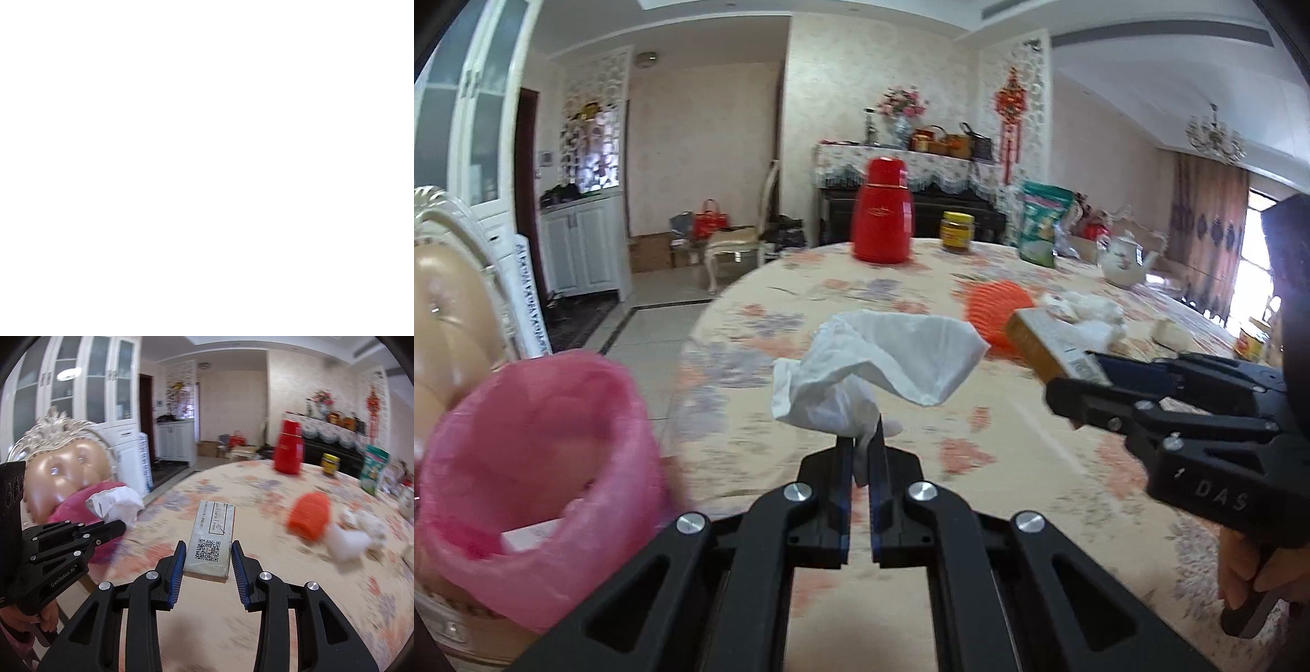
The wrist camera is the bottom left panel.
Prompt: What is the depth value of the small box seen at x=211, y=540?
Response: Around 11.6 cm

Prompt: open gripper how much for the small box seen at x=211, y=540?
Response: Around 3.1 cm

